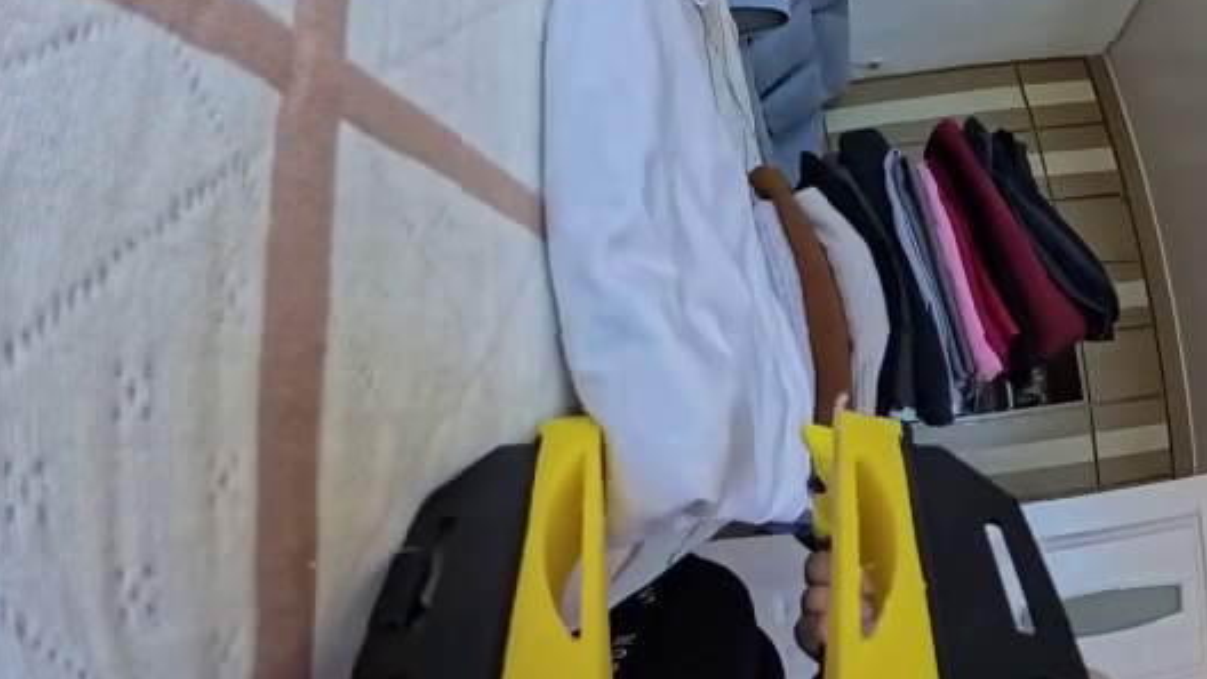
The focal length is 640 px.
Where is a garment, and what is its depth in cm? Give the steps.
Position in the image: (853, 266)
Edge pixels: (826, 197), (879, 391)
Size in pixels = √((879 - 826)² + (391 - 197)²) = 201 px
True size ≈ 24.2 cm
Depth = focal length × true size / size in pixels = 640 × 24.2 / 201 = 77.1 cm
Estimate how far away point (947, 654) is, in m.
0.076
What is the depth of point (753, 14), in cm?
170.5
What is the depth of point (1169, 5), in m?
2.392
